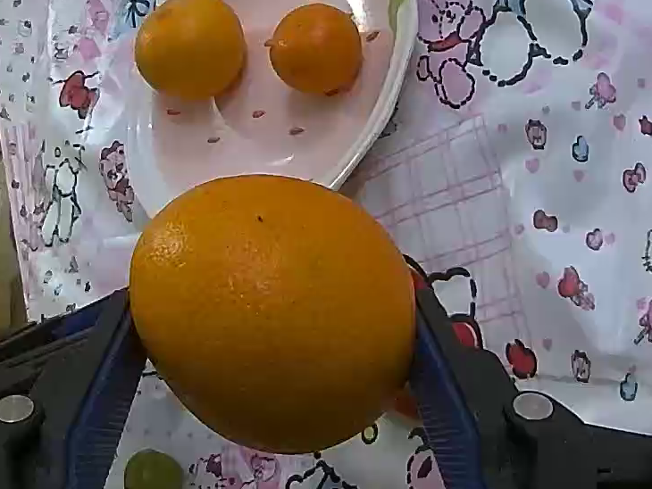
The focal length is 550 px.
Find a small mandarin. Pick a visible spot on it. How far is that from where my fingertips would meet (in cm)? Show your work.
Where the fingertips would meet: pixel (277, 314), depth ≈ 12.9 cm
Small mandarin: pixel (316, 50), depth ≈ 24.2 cm
Ahead = object depth − fingertip depth = 24.2 − 12.9 = 11.3 cm
Right of the fingertips ≈ 1.8 cm
Down from the fingertips ≈ -8.7 cm
Total distance = √(ahead² + right² + down²) = √(11.3² + 1.8² + (-8.7)²) = 14.4 cm
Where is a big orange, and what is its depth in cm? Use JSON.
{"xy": [272, 309], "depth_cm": 9.1}
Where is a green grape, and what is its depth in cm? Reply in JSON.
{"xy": [152, 477], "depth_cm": 23.9}
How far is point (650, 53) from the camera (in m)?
0.160
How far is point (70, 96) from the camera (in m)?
0.394
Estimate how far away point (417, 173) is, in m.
0.213
